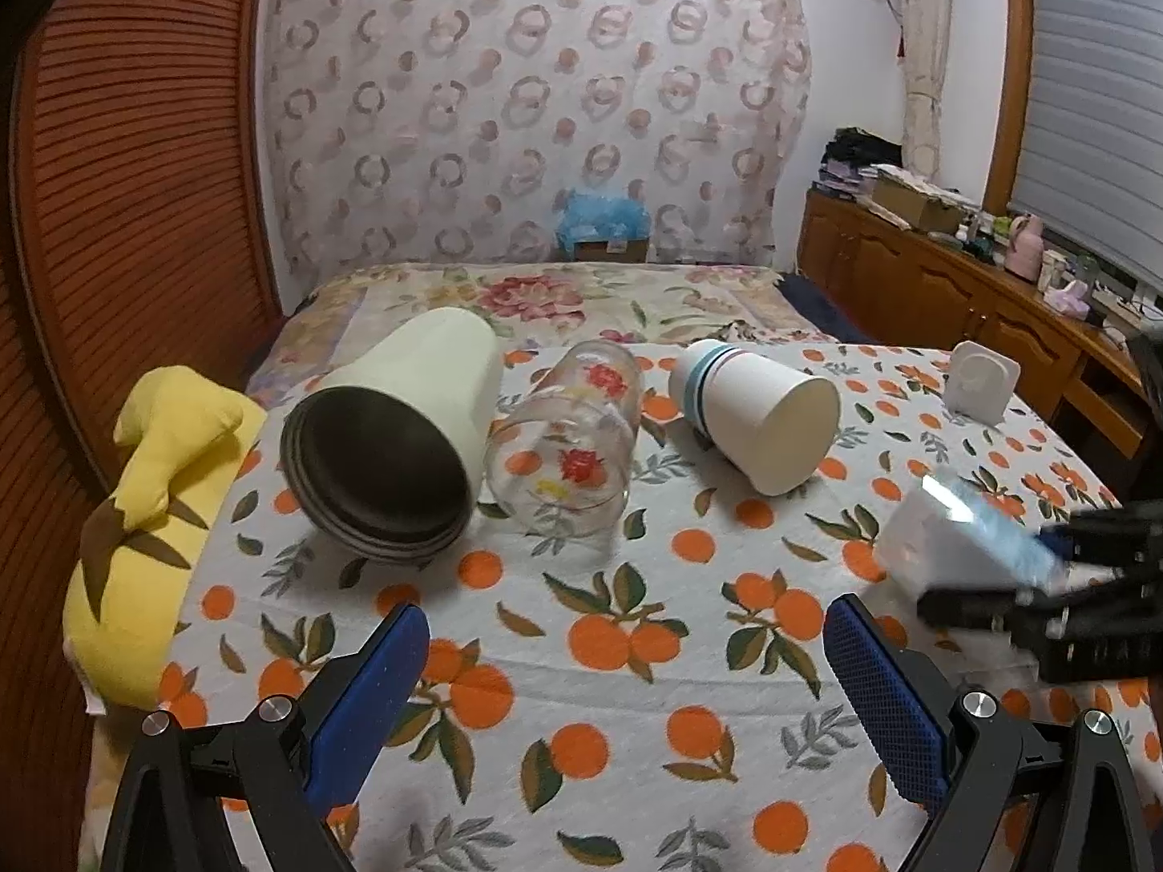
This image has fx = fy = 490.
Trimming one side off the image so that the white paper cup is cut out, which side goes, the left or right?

right

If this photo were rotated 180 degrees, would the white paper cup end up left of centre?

yes

